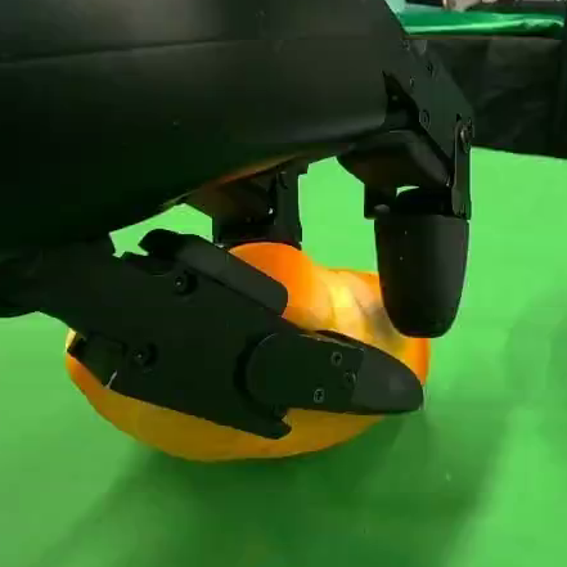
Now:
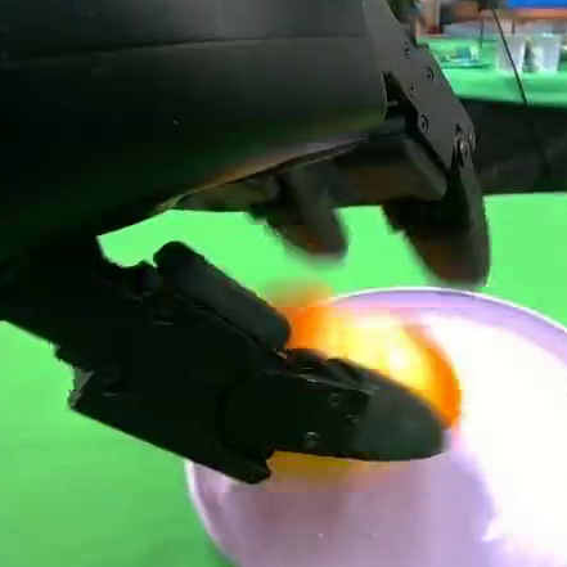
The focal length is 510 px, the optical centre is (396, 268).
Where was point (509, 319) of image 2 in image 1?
out of view
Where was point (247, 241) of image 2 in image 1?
[553, 182]
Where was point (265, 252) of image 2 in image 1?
out of view
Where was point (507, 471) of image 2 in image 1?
out of view
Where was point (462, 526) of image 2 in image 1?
out of view
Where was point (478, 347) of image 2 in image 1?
out of view
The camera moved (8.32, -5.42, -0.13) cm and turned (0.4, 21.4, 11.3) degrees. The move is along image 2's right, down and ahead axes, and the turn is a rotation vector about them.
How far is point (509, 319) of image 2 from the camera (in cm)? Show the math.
Same point in image 1: out of view, so can't triangulate
Depth by eye ≈ 29.9 cm
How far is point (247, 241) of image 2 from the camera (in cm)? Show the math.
Same point in image 1: (553, 182)
Lens distortion: small
Without the rotation = (553, 182) rotated by (-0.4, -21.4, -11.3) degrees = (340, 179)
Disparity in x = 340 − 247 = 93 px
Pixels from centre = 340 − 396 = -56 px
Depth = (focal length × move right − pixels from centre × move ahead) ÷ disparity = (510 × 8.32 − (-56) × (-0.13)) ÷ 93 = (4243.2 − 7.28) ÷ 93 = 4235.92 ÷ 93 = 45.5 cm
